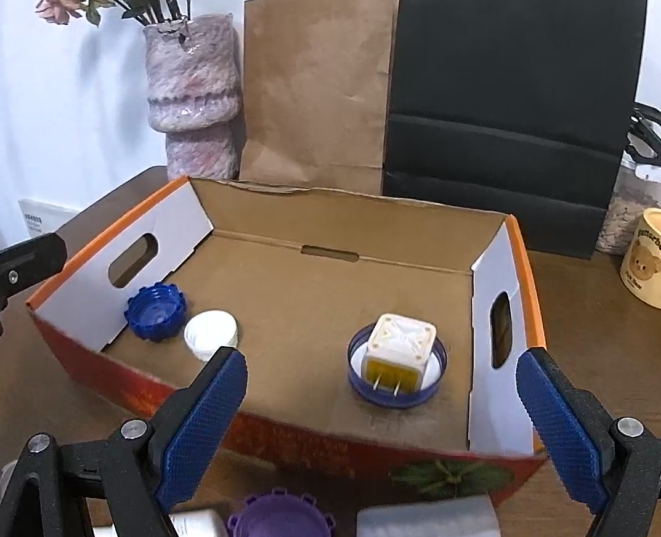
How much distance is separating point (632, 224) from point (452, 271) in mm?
234

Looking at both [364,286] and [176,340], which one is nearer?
[176,340]

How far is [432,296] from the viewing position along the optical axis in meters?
0.320

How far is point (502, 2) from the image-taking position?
26.0 centimetres

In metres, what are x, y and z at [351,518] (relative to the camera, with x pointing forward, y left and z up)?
(0.173, -0.006, -0.136)

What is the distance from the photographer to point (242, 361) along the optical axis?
112 mm

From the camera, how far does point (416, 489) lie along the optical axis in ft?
0.551

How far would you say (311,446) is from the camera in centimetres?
16.0

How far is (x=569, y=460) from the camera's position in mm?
66

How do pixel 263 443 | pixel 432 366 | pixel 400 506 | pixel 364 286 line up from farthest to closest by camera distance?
pixel 364 286
pixel 432 366
pixel 263 443
pixel 400 506

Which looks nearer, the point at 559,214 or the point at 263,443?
the point at 263,443

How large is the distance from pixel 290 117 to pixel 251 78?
0.282ft

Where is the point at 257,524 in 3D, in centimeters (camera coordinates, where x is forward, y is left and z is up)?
(15.4, 4.0, -12.6)

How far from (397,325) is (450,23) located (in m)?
0.280

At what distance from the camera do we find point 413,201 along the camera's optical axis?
12.53 inches

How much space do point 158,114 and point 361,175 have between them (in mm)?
277

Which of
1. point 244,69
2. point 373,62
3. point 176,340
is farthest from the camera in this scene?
point 244,69

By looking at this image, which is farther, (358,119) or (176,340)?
(358,119)

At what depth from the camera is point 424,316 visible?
300 millimetres

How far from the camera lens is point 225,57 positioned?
417 mm

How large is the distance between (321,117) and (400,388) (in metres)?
0.322

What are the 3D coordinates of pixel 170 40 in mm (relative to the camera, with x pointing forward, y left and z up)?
(367, 204, 266)

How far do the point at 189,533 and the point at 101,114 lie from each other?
75.6 centimetres
